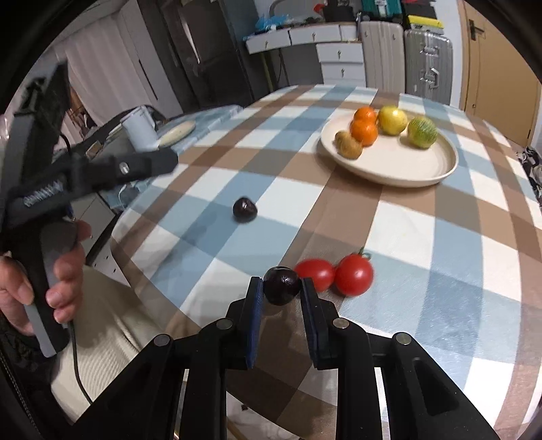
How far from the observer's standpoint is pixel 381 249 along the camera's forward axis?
178 millimetres

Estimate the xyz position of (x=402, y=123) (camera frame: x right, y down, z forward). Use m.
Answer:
(0.193, -0.175, 0.253)

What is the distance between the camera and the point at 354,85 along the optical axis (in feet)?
4.37

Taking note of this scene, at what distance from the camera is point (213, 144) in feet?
1.30

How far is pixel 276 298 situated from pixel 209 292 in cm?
9.3

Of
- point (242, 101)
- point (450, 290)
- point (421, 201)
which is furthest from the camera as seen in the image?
point (242, 101)

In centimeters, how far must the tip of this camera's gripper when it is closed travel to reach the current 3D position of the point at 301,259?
6.5

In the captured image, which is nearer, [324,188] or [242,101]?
[324,188]

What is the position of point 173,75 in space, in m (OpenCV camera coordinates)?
(-1.612, -2.381, 2.120)

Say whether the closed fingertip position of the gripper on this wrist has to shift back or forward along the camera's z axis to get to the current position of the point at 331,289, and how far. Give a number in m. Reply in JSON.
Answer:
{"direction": "forward", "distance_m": 0.037}

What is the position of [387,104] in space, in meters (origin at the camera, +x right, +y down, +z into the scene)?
(0.261, -0.318, 0.385)

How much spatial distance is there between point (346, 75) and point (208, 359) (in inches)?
75.48

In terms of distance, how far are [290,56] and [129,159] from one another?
2.55 meters

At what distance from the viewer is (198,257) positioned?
0.714 ft

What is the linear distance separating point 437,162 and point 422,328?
0.768 ft

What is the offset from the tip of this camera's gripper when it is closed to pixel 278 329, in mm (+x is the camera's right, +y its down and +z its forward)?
(-2, 40, 26)

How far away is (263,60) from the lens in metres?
1.60

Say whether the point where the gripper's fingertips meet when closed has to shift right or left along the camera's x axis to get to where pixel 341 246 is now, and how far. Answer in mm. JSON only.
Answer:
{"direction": "right", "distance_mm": 56}

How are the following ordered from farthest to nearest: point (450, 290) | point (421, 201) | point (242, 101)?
point (242, 101)
point (421, 201)
point (450, 290)

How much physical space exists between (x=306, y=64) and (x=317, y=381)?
2.57m

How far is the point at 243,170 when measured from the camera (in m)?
0.30

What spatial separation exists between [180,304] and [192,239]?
0.08 meters

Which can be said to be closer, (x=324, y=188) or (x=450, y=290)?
(x=450, y=290)

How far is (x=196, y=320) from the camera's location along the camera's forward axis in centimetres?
17.2

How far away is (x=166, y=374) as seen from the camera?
0.156ft

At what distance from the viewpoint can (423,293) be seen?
0.14 m

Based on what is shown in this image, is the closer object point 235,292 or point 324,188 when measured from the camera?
point 235,292
